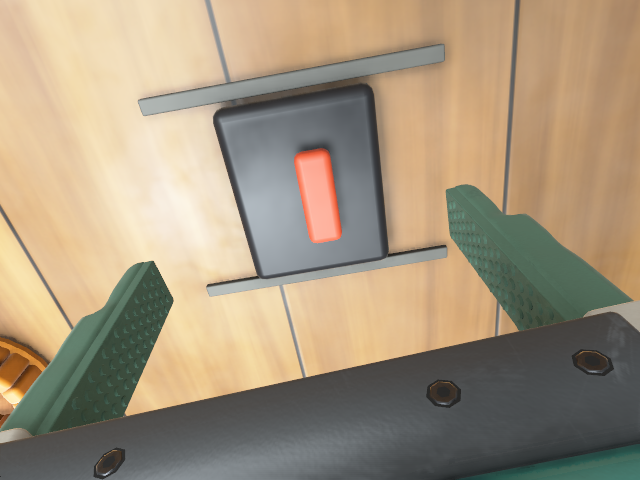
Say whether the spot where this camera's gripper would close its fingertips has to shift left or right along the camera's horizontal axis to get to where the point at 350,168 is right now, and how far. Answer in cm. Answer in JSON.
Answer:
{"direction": "right", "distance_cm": 2.2}

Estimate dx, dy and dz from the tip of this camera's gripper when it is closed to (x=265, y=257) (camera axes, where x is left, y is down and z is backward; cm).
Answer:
(2.4, 0.7, -7.5)

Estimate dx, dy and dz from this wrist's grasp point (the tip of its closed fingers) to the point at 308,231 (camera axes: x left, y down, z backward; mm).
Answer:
(-1, -7, -60)

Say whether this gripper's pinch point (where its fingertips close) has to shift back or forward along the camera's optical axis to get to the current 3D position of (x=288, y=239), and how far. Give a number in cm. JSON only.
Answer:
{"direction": "forward", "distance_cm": 7.1}

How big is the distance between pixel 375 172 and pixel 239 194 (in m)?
0.07

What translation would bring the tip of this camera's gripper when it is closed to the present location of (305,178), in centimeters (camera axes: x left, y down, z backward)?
(0.0, -3.3, -4.4)

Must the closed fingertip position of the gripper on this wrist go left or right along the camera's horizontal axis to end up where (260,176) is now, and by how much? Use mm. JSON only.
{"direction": "left", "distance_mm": 24}

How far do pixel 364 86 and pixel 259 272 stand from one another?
11.6cm

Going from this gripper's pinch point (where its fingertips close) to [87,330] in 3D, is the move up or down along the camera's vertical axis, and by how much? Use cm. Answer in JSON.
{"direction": "down", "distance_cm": 2.4}

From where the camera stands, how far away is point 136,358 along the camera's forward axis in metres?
0.12

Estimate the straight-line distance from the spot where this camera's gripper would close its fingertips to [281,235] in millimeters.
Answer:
71

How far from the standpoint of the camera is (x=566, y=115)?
8.35 inches

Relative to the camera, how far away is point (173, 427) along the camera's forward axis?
63 millimetres

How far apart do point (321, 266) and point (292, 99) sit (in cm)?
9.3

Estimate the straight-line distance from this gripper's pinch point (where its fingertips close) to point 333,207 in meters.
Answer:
0.06

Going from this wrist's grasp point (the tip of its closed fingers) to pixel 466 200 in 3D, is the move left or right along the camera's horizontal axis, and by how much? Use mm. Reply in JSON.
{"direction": "right", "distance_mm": 55}

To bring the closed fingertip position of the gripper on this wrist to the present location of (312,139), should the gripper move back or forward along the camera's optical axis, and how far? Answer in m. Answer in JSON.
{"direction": "forward", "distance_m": 0.045}

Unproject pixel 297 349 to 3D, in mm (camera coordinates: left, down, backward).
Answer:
(16, 77, -281)

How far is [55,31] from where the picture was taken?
18.2 cm

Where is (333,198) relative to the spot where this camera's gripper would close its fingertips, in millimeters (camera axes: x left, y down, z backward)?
(-13, -24, -50)
